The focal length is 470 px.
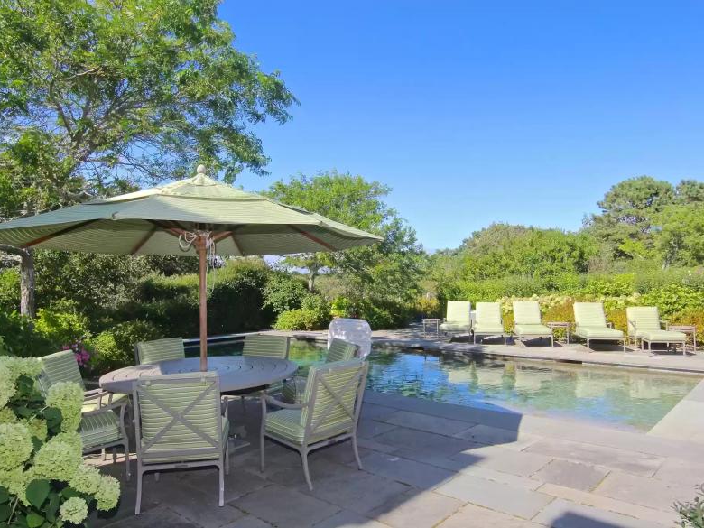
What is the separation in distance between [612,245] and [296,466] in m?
39.3

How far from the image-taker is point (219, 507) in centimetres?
308

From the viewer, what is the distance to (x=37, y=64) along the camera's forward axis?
6.93 meters

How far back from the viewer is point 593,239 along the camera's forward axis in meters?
31.8

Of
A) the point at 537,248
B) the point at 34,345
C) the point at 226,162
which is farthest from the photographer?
the point at 537,248

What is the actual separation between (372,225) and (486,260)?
13.5 m

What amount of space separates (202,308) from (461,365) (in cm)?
646

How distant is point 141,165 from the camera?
9.01m

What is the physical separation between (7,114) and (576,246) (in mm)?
27621

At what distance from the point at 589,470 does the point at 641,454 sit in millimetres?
667

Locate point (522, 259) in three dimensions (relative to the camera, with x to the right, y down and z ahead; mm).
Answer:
(9463, -252, 26004)

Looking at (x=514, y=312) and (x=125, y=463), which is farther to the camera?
(x=514, y=312)

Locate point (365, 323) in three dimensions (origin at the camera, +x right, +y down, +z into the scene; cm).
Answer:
(23, 103, 819)

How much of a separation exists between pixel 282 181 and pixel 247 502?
13.5m

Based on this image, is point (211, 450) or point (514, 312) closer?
point (211, 450)

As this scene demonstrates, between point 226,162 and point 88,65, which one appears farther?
point 226,162

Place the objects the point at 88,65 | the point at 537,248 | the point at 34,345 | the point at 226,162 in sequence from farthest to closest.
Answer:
the point at 537,248 > the point at 226,162 > the point at 88,65 > the point at 34,345

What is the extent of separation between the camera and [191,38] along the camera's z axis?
757 cm

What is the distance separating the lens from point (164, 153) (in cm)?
900

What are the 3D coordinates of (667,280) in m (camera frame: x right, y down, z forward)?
(8.55, 0.44, 12.56)

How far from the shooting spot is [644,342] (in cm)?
1060

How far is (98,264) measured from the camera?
1081 cm

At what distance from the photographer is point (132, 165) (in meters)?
8.97
